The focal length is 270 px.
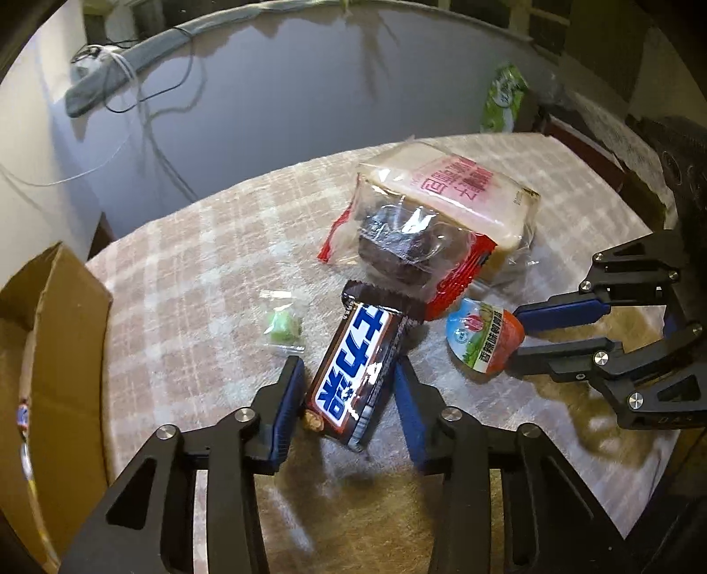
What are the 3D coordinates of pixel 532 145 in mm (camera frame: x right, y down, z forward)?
(253, -203, 270)

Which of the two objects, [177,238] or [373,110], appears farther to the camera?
[373,110]

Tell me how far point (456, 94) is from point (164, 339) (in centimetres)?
87.7

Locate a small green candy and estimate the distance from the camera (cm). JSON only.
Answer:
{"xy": [283, 329], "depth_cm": 13.3}

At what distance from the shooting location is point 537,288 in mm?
152

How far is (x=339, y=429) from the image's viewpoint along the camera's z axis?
97 mm

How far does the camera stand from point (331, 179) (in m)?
0.207

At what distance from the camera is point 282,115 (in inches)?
19.63

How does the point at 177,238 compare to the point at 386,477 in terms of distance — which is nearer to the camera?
the point at 386,477

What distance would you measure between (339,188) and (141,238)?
0.176 metres

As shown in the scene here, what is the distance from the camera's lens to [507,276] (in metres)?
0.157

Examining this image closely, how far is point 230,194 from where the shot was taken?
203mm

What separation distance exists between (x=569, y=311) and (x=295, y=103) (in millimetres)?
619

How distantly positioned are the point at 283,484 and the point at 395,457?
53 mm

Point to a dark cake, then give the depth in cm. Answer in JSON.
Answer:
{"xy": [398, 243], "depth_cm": 12.4}

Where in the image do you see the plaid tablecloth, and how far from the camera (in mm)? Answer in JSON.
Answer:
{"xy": [199, 274], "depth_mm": 159}

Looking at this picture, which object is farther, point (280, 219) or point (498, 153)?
point (498, 153)

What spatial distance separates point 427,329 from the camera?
139 millimetres

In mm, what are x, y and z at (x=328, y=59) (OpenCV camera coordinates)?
(-45, -503, 425)

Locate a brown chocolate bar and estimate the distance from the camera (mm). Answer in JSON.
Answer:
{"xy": [349, 375], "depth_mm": 106}

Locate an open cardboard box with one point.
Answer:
[44,353]

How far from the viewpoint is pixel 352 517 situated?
8.9 centimetres
